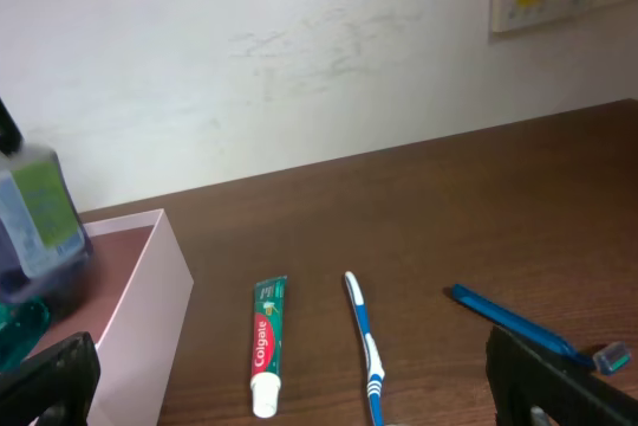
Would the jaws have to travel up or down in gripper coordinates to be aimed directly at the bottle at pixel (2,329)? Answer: In the tool frame, pointing straight at the bottle at pixel (2,329) requires the gripper to move down.
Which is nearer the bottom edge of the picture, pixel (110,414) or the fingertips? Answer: Pixel (110,414) is nearer the bottom of the picture than the fingertips.
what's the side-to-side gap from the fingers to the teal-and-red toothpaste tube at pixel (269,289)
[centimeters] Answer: For the teal-and-red toothpaste tube at pixel (269,289): 1.2 cm to the left.
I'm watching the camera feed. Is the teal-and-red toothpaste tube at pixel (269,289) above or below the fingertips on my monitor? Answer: The teal-and-red toothpaste tube at pixel (269,289) appears above the fingertips in the image.
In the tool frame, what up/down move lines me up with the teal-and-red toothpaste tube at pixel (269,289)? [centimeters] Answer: The gripper's vertical error to the teal-and-red toothpaste tube at pixel (269,289), expressed in its own frame, is 14.4 cm down.
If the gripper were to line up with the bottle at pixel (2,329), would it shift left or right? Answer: Left, that's it.
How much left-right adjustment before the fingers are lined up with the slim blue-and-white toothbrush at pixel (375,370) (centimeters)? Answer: Something like 6.3 cm to the right.
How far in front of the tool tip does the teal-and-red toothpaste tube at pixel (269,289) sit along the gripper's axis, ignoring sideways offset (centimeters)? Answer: Looks like 22.4 cm.
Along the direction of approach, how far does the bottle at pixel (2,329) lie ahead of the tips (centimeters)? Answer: Roughly 19.2 cm ahead of the tips.
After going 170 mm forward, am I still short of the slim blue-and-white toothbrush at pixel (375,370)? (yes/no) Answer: No.
